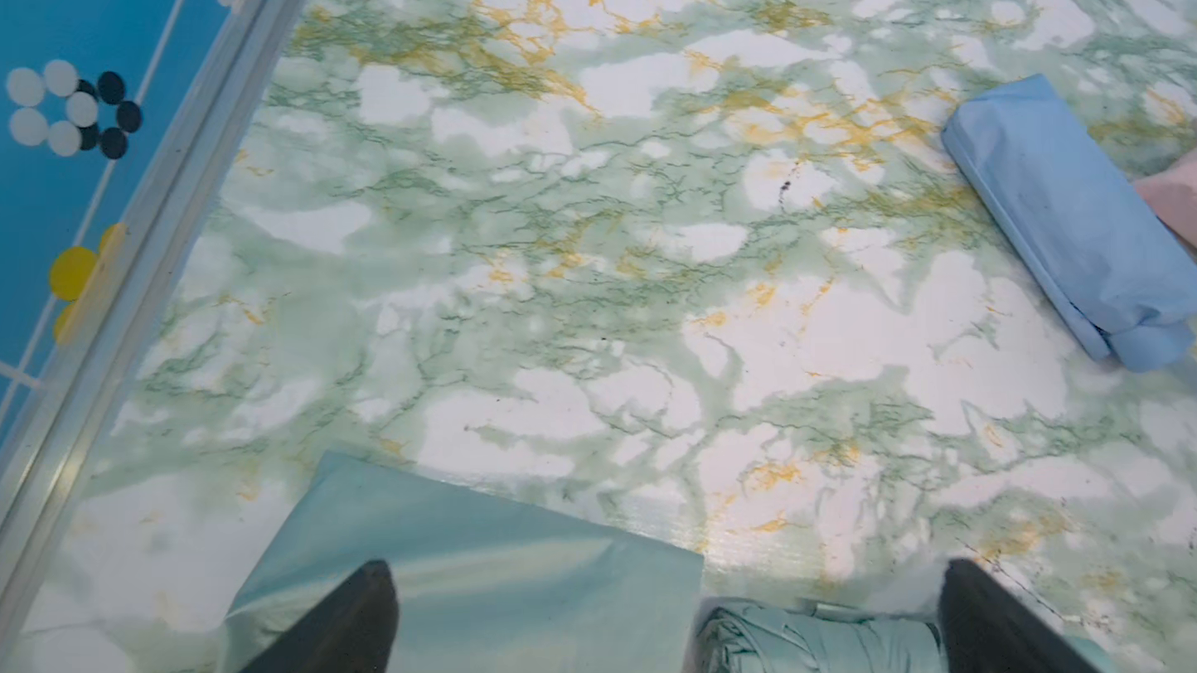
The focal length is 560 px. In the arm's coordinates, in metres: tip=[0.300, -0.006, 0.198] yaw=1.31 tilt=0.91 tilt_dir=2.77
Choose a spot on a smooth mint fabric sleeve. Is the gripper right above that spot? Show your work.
Smooth mint fabric sleeve: pixel (549, 607)
Where the gripper would land: (604, 566)
Error right in the picture ≈ -0.021 m
Error up in the picture ≈ -0.014 m
Picture right, in the arm's axes = (cos(yaw), sin(yaw)) = (cos(1.31), sin(1.31)) = (0.258, 0.966)
Picture up, in the arm's axes = (-sin(yaw), cos(yaw)) = (-0.966, 0.258)
Move = error right × picture right + error up × picture up = -0.021 × (0.258, 0.966) + (-0.014) × (-0.966, 0.258) = (0.008, -0.024) m
Target = tip + move = (0.300, -0.006) + (0.008, -0.024) = (0.308, -0.030) m
Length of the move = √(0.008² + (-0.024)²) = 0.025 m
Lined up (within 0.02 m)? 0.025 ≥ 0.02, so no
